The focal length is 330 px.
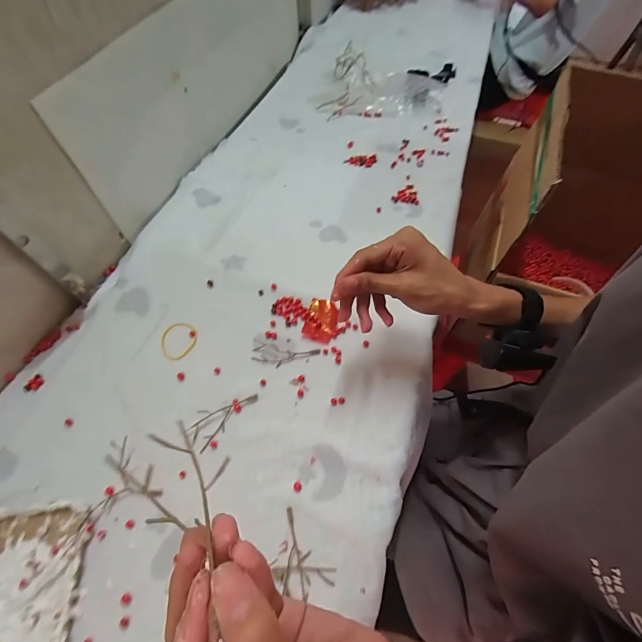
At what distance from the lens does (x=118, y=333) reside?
442 millimetres

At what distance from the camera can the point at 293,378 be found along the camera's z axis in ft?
1.296

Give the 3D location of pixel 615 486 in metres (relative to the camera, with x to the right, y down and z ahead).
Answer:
(0.176, 0.099, 0.200)

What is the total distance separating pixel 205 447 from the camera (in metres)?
0.355

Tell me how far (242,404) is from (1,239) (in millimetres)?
309

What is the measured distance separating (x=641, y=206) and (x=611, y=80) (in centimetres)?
21.7

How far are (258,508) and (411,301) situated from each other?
248mm

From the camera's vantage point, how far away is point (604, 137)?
0.493 m

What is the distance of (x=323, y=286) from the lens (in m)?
0.599

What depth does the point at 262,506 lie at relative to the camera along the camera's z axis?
12.91 inches

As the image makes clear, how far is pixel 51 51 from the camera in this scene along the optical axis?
0.362m

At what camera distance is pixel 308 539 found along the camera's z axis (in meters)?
0.311

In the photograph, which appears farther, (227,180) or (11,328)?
(227,180)

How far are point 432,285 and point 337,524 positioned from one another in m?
0.240

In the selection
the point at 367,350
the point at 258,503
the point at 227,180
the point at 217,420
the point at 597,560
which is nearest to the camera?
the point at 597,560

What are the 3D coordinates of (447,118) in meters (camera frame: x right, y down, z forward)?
(0.269, -0.430, 0.712)

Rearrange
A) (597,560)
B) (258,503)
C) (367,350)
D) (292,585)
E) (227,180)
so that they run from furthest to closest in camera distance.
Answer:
(227,180), (367,350), (258,503), (292,585), (597,560)

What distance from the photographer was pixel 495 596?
1.139ft

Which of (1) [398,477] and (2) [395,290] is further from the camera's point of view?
(1) [398,477]

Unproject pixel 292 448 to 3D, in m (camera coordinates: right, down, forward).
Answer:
(-0.030, 0.135, 0.354)

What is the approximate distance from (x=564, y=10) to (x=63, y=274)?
5.542 ft

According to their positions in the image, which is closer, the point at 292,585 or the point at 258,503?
the point at 292,585

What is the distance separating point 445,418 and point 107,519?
0.436 metres
